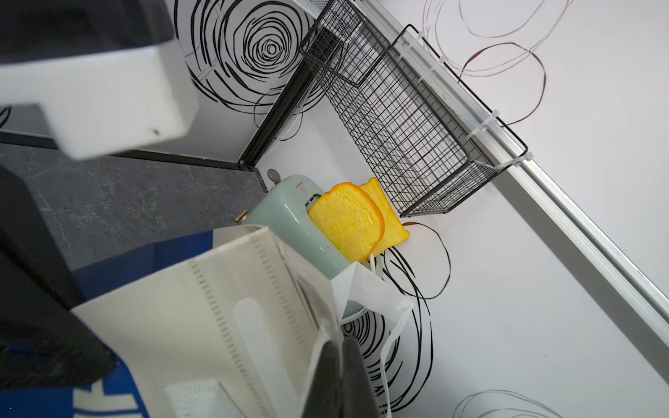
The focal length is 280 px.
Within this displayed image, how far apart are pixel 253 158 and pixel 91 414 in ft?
2.017

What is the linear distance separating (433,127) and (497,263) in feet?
0.687

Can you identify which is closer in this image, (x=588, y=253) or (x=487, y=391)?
(x=588, y=253)

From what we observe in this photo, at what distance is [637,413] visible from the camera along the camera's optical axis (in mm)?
326

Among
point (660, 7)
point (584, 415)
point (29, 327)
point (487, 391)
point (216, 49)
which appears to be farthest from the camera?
point (216, 49)

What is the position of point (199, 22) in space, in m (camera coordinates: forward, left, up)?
(0.435, 0.214, 0.277)

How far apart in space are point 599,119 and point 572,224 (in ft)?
0.420

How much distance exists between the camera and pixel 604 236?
1.005ft

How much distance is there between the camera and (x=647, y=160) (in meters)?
0.308

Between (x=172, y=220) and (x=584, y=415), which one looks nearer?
(x=584, y=415)

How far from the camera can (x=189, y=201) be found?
50.2 cm

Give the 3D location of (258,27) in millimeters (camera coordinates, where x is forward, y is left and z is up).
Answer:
(487, 134, 301)

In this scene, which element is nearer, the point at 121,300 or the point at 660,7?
the point at 121,300

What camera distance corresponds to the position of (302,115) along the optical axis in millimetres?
646

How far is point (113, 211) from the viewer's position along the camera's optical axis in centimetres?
41.0

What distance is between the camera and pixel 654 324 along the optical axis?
284mm

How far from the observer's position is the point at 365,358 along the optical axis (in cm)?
53.9

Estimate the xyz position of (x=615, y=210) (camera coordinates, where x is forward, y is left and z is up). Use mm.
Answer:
(326, -331, -2)

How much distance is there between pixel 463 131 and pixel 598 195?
6.77 inches

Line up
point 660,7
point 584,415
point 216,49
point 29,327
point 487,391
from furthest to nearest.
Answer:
point 216,49 > point 487,391 > point 584,415 > point 660,7 > point 29,327

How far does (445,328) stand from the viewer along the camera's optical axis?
45.8 cm

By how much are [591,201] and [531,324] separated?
0.554ft

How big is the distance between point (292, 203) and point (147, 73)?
35.3cm
